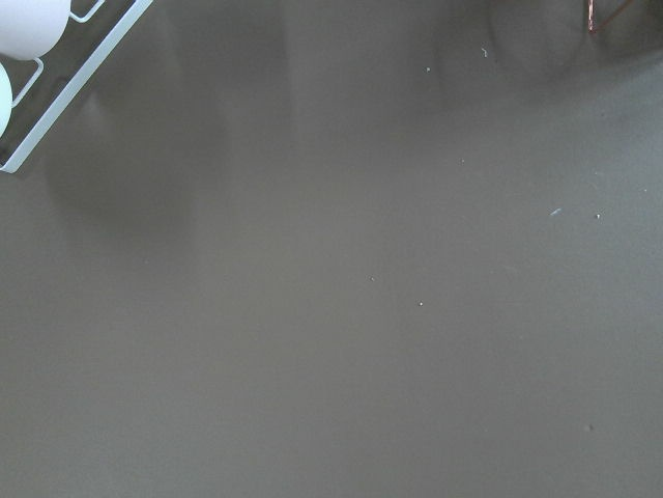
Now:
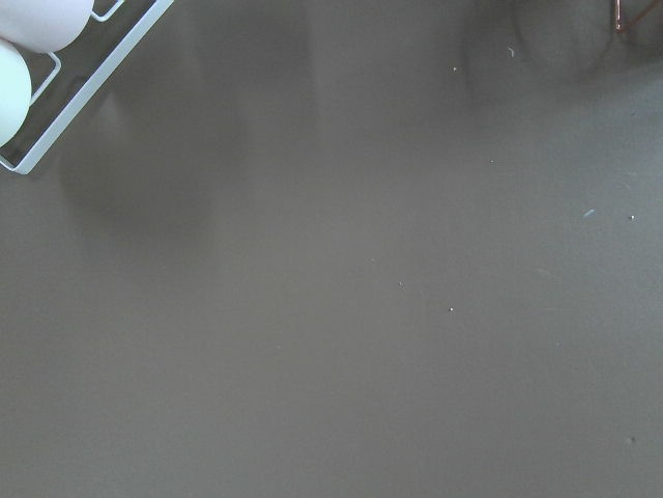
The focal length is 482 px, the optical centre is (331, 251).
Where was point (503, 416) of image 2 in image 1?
[469, 405]
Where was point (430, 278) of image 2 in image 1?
[401, 274]
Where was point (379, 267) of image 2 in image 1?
[353, 263]
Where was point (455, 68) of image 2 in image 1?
[428, 69]
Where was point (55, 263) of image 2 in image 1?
[43, 258]
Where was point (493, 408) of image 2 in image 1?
[459, 397]
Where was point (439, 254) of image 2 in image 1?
[410, 251]
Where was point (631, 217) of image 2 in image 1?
[597, 216]
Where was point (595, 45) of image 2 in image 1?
[567, 45]
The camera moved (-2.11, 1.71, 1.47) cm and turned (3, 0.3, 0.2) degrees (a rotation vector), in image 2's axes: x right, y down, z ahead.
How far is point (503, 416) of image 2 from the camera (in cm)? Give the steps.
Match in image 1: (469, 405)
Lens distortion: small
Corrected for the turn = (469, 405) rotated by (-3, -0.3, -0.2) degrees = (469, 433)
Parallax in x = 469 − 503 = -34 px
Pixels from centre = 469 − 331 = 138 px
Depth = (focal length × move right − pixels from centre × move ahead) / parallax = (482 × (-2.11) − 138 × 1.47) / (-34) = (-1017.02 − 202.86) / (-34) = -1219.88 / (-34) = 35.9 cm
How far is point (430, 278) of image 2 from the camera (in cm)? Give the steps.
Match in image 1: (401, 274)
Lens distortion: small
Corrected for the turn = (401, 274) rotated by (-3, -0.3, -0.2) degrees = (399, 299)
Parallax in x = 399 − 430 = -31 px
Pixels from centre = 399 − 331 = 68 px
Depth = (focal length × move right − pixels from centre × move ahead) / parallax = (482 × (-2.11) − 68 × 1.47) / (-31) = (-1017.02 − 99.96) / (-31) = -1116.98 / (-31) = 36.0 cm
